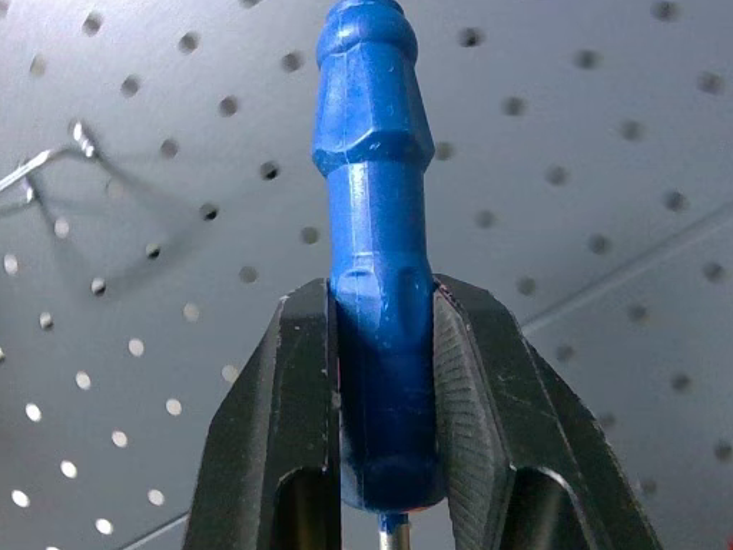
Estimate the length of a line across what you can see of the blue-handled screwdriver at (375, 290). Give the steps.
Real size ≈ 1.7 cm
Opposite edges: (331, 292), (432, 289)
Size in the image = sqrt((432 - 331)^2 + (292 - 289)^2) = 101 px
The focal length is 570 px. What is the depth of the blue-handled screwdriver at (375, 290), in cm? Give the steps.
Distance from the camera = focal length * real size / size in the image = 570 * 1.7 / 101 = 9.6 cm
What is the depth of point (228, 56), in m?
0.211
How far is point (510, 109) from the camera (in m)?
0.198
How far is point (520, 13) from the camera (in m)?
0.194
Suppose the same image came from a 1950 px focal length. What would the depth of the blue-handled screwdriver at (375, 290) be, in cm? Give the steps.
Distance from the camera = focal length * real size / size in the image = 1950 * 1.7 / 101 = 32.8 cm
